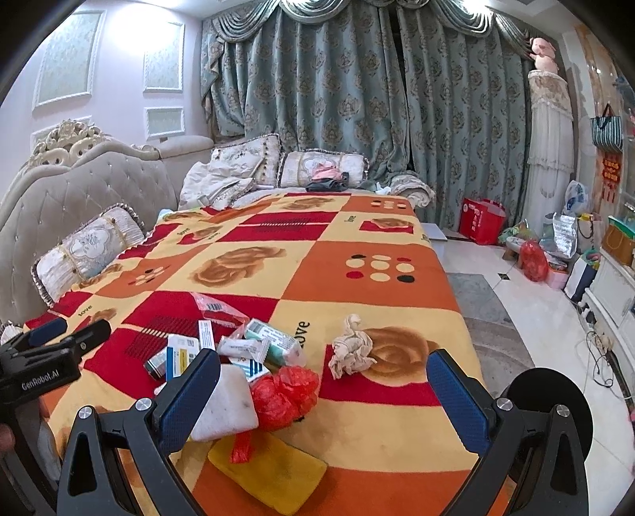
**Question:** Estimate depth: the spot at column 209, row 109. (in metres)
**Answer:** 1.795 m.

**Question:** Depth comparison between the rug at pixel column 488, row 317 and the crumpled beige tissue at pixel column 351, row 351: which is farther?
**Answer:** The rug.

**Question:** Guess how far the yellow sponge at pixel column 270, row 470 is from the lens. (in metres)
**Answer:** 0.162 m.

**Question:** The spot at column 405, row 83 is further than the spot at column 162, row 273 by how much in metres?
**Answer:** 0.862 m.

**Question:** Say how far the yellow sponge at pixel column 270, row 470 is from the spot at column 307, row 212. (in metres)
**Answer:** 0.815 m.

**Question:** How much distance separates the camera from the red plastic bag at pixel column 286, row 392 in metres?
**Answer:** 0.213 m.

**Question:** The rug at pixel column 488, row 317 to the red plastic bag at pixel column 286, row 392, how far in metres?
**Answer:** 1.215 m.

